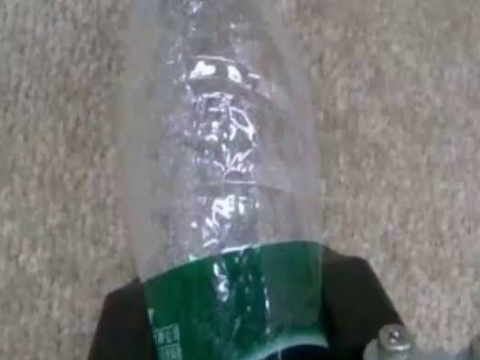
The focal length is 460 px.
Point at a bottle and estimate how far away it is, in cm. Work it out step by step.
Location: (216, 114)
Opposite edges: (125, 212), (318, 193)
Span in pixels = √((318 - 125)² + (212 - 193)²) = 194 px
Physical span ≈ 4.5 cm
Depth = focal length · physical span / span in pixels = 460 · 4.5 / 194 = 10.7 cm
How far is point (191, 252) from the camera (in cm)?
9.5
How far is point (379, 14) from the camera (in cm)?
16.8
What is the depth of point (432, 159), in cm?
16.1
